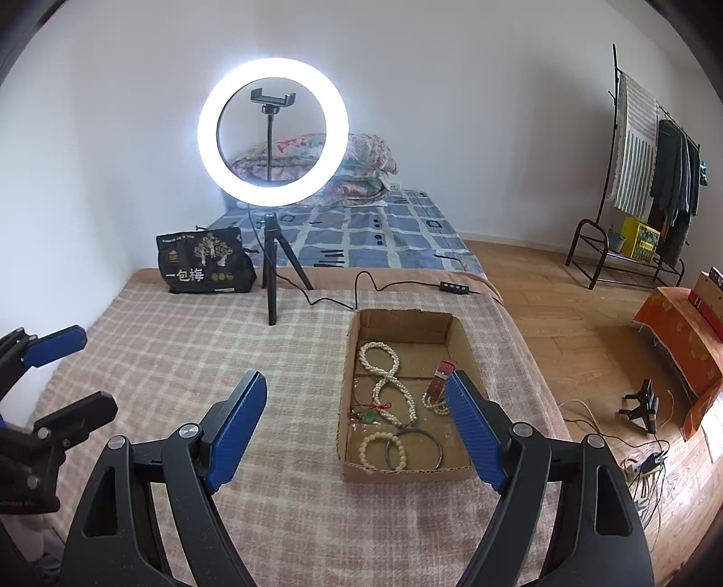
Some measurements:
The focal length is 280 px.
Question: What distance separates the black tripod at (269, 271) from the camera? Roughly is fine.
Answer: 19 in

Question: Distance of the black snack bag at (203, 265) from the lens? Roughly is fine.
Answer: 21 in

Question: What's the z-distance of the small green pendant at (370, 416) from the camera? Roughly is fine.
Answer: 13 in

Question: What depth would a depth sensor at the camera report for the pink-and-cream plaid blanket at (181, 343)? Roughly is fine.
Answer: 17 in

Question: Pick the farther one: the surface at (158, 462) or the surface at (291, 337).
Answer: the surface at (291, 337)

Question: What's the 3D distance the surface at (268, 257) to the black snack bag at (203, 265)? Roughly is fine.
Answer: 7 in

